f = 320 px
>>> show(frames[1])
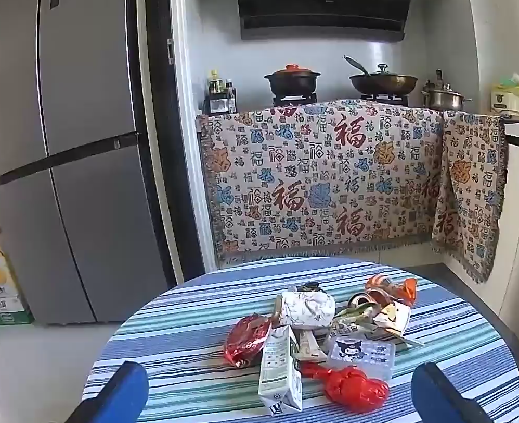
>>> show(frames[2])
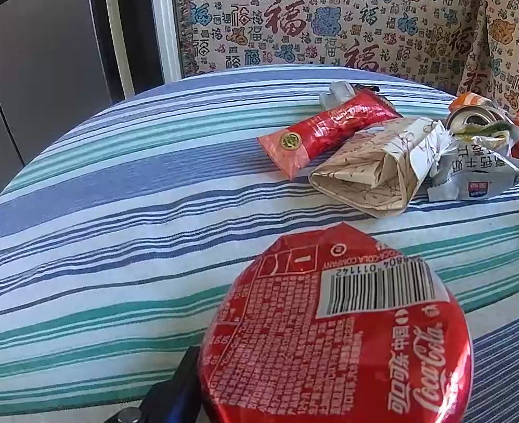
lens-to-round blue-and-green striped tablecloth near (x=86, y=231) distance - 0.177 meters.
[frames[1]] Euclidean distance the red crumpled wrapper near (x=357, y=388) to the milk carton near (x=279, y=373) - 0.092 meters.
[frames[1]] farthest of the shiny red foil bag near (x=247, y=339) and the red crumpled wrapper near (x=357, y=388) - The shiny red foil bag.
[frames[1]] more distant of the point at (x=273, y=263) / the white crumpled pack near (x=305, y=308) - The point at (x=273, y=263).
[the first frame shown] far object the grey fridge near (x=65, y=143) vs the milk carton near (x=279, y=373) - The grey fridge.
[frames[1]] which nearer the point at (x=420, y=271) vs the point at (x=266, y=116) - The point at (x=266, y=116).
